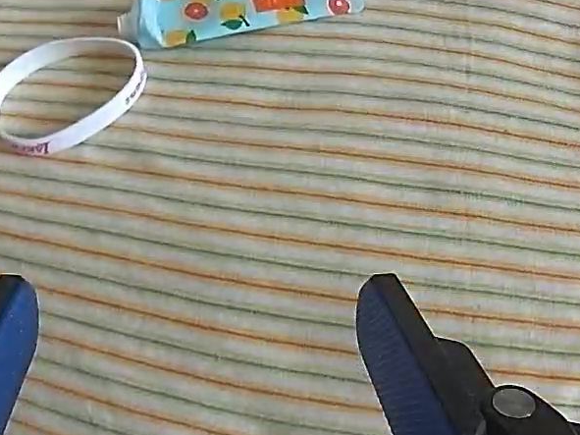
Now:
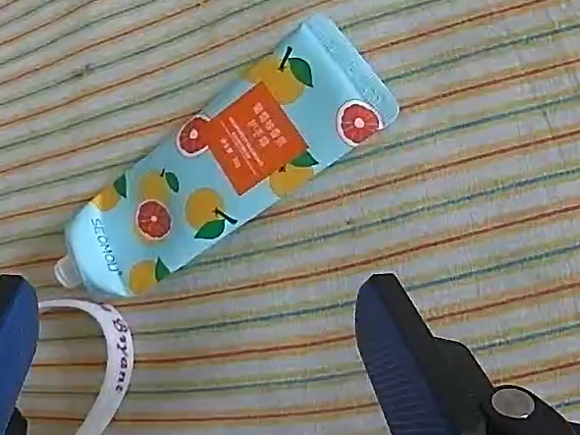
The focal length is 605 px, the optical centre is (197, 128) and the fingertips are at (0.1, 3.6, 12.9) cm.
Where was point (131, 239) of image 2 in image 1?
[177, 17]
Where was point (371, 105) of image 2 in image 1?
out of view
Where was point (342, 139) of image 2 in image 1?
[326, 8]
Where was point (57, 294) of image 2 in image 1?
[109, 34]
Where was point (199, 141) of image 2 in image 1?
out of view
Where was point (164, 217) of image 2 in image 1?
[204, 11]
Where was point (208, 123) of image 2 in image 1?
out of view
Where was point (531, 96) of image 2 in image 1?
[439, 27]
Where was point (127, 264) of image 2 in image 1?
[168, 28]
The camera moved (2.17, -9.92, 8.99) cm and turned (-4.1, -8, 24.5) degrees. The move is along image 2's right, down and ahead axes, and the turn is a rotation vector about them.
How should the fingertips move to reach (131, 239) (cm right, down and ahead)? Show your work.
Match in image 1: (177, 17)
Lens distortion: small
Without the rotation = (177, 17) rotated by (4.1, 8, -24.5) degrees = (205, -26)
Disparity in y = -26 - 239 = -265 px
Pixels from centre = -26 - 128 = -154 px
Depth = (focal length × move down - pixels from centre × move ahead) / disparity = (605 × (-9.92) - (-154) × 8.99) / (-265) = (-6001.6 - (-1384.46)) / (-265) = -4617.14 / (-265) = 17.4 cm
Right of the camera = (x - centre x) × depth / focal length = (131 - 197) × 17.4 / 605 = -1.9 cm
Down from the camera = (y - centre y) × depth / focal length = (239 - 128) × 17.4 / 605 = 3.2 cm
Offset = (right, down, depth) - fingertips = (-1.9, 3.2, 17.4) - (0.1, 3.6, 12.9) = (-2.0, -0.4, 4.5) cm
Between the fingers? no
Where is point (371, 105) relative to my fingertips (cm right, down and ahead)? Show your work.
Match in image 1: out of view, so can't triangulate
Depth by eye ≈ 15.4 cm
Right of the camera ≈ 4.6 cm
Down from the camera ≈ -0.6 cm
Offset = (right, down, depth) - fingertips = (4.6, -0.6, 15.4) - (0.1, 3.6, 12.9) = (4.5, -4.2, 2.5) cm
Between the fingers? no
